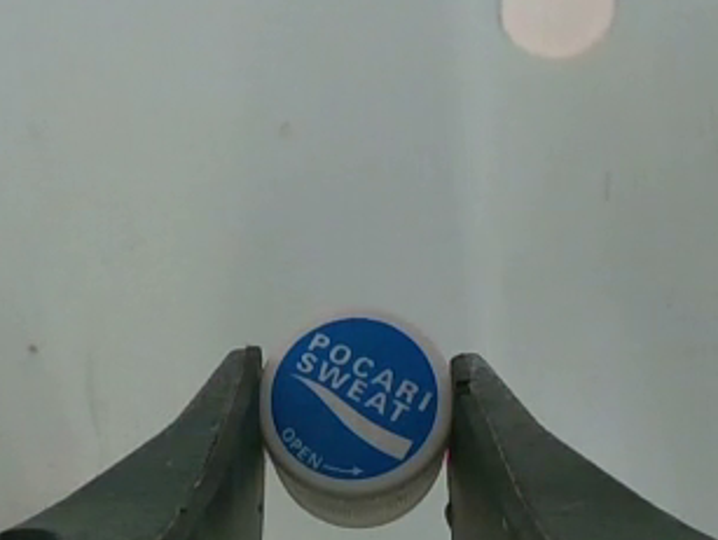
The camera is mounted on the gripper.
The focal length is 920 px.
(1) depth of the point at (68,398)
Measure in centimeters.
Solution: 36 cm.
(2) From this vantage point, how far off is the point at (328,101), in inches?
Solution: 13 in.
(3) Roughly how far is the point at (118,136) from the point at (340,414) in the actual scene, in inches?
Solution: 10 in.
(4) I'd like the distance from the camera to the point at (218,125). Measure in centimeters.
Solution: 35 cm.
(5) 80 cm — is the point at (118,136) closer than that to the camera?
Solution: Yes.
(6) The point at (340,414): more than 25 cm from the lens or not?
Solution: No.
